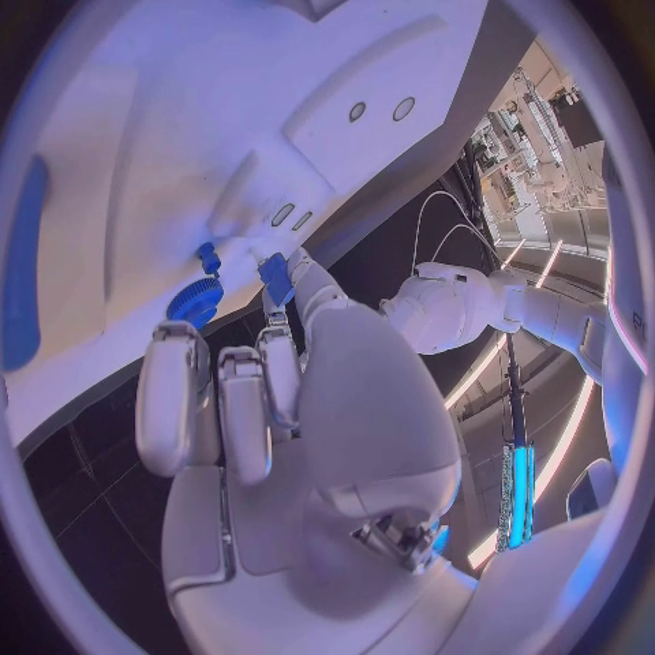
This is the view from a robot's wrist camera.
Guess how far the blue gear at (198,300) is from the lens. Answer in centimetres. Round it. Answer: 15 centimetres.
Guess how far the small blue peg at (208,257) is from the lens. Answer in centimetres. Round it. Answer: 12 centimetres.
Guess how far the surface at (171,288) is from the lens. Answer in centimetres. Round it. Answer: 12 centimetres.
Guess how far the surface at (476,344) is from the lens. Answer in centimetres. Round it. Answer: 103 centimetres.
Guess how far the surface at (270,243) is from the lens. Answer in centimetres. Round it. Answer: 19 centimetres.
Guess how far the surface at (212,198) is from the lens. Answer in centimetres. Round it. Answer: 9 centimetres.
